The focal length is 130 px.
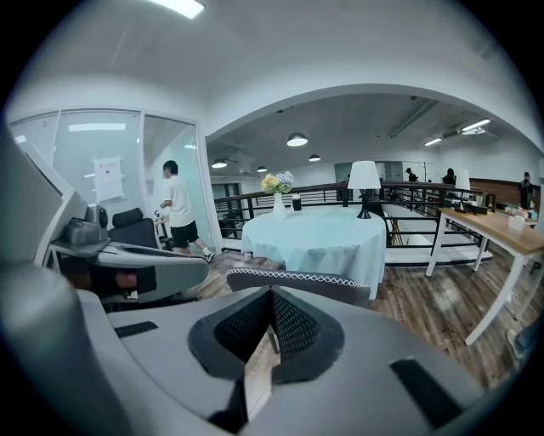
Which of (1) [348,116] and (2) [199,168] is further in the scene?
(1) [348,116]

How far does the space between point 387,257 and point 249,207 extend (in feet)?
6.691

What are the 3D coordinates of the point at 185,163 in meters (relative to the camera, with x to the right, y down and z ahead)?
(-1.594, -1.082, 1.969)

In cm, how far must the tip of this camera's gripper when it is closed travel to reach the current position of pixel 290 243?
43.5

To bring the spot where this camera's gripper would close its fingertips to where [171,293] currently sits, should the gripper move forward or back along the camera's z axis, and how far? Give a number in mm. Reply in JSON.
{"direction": "back", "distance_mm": 36}

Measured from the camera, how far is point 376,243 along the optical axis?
19.34 inches

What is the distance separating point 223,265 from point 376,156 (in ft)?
20.446

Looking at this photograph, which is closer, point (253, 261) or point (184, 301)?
point (184, 301)

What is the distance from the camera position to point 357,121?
123.34 inches

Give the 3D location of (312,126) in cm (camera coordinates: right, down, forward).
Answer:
(138.1, -332.3, 375.4)

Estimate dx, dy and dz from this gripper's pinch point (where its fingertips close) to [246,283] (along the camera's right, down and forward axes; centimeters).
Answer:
(-4.7, 7.6, 14.4)

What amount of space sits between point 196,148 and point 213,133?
1.283 ft

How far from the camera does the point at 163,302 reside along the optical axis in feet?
2.865

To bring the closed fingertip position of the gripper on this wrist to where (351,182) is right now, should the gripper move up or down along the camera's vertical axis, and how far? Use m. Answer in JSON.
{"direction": "up", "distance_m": 0.312}

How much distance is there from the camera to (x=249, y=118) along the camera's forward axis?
5.272ft

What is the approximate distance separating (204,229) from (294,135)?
2838mm

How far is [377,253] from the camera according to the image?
0.510m

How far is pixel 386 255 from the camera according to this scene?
1.290 m

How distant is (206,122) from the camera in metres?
1.808

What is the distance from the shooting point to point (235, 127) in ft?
5.838

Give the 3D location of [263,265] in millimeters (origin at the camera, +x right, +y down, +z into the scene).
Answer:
(-133, 603, 1733)

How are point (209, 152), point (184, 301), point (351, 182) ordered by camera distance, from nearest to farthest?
point (351, 182) < point (184, 301) < point (209, 152)

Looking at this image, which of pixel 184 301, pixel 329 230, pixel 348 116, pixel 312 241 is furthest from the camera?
pixel 348 116

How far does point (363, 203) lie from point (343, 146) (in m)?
5.199

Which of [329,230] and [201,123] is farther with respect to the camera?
[201,123]

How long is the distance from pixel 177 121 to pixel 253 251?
2.391 meters

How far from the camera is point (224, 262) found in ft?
6.234
